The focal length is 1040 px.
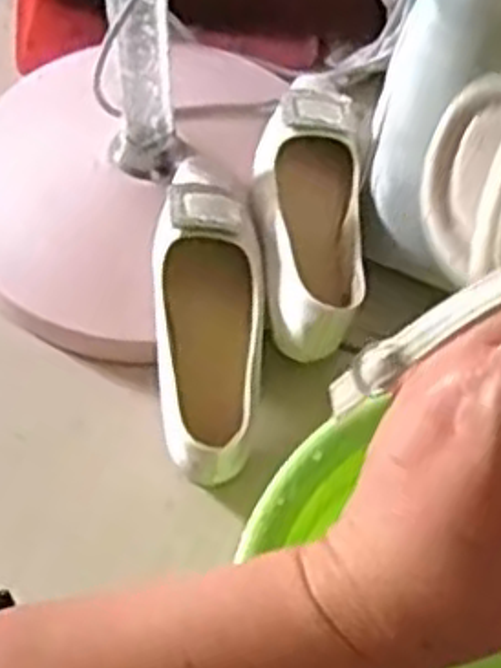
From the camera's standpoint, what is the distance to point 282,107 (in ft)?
2.86

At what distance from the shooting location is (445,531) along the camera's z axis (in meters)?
0.27

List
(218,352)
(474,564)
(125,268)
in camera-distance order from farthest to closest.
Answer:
1. (125,268)
2. (218,352)
3. (474,564)

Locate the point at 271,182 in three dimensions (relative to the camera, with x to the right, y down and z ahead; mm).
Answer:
(17, -122, 853)

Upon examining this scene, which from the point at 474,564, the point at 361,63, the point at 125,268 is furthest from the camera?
the point at 361,63

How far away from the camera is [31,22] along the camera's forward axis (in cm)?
102.2

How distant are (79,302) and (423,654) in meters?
0.60

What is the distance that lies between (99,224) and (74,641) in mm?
600

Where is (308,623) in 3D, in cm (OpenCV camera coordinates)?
(1.6, 8.0, 28.5)

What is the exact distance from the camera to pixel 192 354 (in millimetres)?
760

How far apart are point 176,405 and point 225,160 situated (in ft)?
0.83

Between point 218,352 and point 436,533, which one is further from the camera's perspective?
point 218,352

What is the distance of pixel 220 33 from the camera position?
39.71 inches

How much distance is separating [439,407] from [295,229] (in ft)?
1.81

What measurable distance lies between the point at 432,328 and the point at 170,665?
0.393 feet

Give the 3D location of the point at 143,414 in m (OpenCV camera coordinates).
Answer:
(-0.086, 0.065, 0.837)

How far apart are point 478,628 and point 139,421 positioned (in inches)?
22.71

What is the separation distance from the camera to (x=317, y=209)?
839 millimetres

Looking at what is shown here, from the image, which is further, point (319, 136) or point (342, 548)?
point (319, 136)

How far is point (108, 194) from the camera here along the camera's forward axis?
0.86 metres

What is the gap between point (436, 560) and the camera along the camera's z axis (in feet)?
0.90

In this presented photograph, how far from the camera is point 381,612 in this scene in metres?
0.28

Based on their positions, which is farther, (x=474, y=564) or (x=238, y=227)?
(x=238, y=227)
